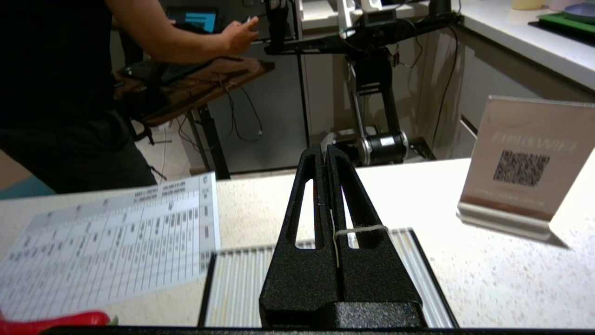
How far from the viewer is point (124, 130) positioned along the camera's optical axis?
709 mm

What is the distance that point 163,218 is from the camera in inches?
17.71

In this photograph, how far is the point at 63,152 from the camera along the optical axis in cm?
63.5

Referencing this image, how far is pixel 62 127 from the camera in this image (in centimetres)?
62.2

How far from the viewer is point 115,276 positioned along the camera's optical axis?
37.5cm

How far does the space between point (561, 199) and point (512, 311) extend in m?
0.144

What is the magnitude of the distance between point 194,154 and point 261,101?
0.547 meters

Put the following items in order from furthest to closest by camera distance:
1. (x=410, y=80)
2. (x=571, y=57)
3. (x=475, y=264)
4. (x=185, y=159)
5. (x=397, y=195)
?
1. (x=185, y=159)
2. (x=410, y=80)
3. (x=571, y=57)
4. (x=397, y=195)
5. (x=475, y=264)

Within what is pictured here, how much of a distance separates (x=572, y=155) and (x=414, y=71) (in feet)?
4.669

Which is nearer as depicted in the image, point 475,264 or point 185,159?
point 475,264

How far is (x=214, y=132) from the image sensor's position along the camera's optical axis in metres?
1.307

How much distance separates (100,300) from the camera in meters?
0.350

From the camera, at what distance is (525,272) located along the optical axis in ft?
1.060

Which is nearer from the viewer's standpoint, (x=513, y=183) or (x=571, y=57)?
(x=513, y=183)

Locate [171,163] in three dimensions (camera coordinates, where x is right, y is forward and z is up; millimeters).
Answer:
(-840, 1993, 57)

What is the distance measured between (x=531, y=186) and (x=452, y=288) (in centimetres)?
15.2

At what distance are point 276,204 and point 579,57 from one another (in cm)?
84.7

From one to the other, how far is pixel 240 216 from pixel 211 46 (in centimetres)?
56.6

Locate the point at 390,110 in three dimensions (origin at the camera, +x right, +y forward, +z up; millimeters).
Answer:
(380, 1272, 256)

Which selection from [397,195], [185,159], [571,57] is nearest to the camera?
[397,195]

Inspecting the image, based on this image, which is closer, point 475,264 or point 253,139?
point 475,264

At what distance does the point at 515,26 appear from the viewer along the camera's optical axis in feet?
3.259

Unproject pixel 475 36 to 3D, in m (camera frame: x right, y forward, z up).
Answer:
(0.672, 1.159, 0.518)
